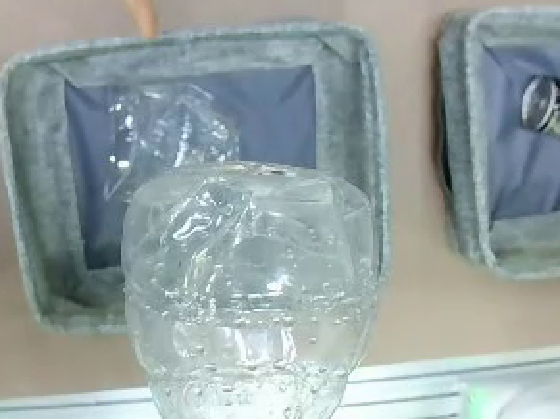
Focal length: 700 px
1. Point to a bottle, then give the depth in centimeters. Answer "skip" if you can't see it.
249,320, 13 cm
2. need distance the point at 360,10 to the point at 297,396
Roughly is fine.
51 cm
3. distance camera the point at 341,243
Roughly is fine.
14 cm
